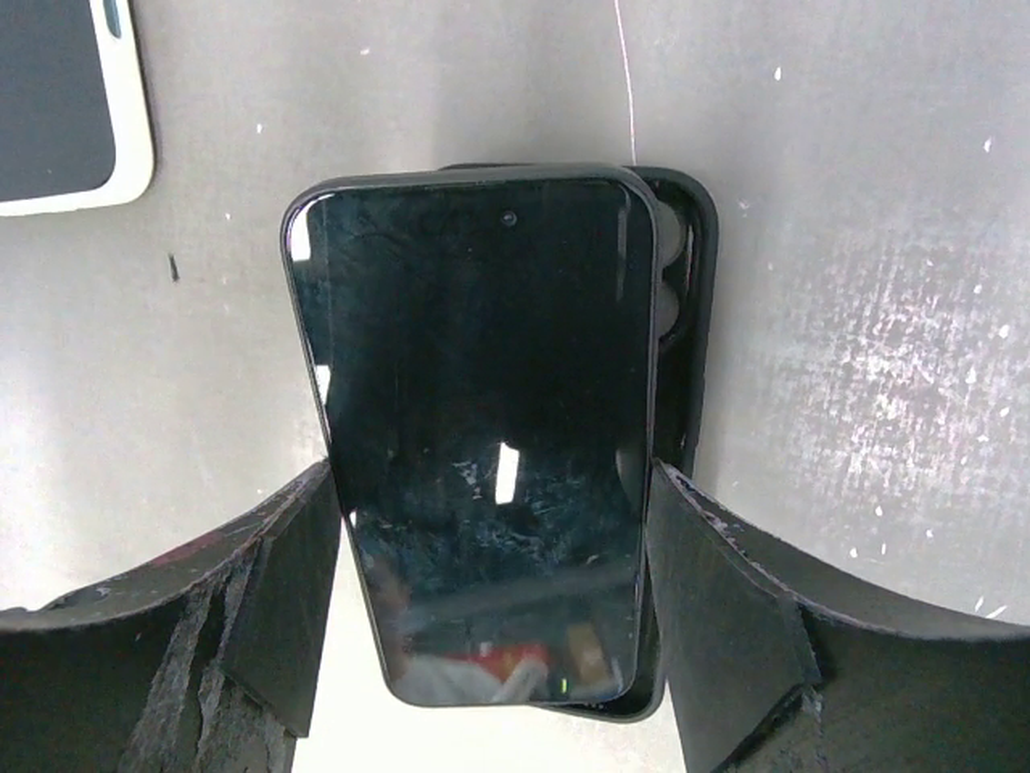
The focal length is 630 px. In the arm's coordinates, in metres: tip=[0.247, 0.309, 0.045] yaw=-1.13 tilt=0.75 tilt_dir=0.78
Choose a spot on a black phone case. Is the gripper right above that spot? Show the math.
Black phone case: pixel (691, 322)
Spot straight below the gripper: (499, 477)
Gap right in the image: about 0.041 m
Gap up in the image: about 0.036 m
Image right, in the arm's axes = (cos(yaw), sin(yaw)) = (cos(-1.13), sin(-1.13)) = (0.427, -0.904)
Image up, in the arm's axes = (-sin(yaw), cos(yaw)) = (0.904, 0.427)
Move = gap right * image right + gap up * image up = 0.041 * (0.427, -0.904) + 0.036 * (0.904, 0.427) = (0.050, -0.022) m
Goal = tip + move = (0.247, 0.309) + (0.050, -0.022) = (0.297, 0.287) m
Distance to move = sqrt(0.050^2 + (-0.022)^2) = 0.055 m
Lined up (within 0.02 m)? 0.055 >= 0.02, so no
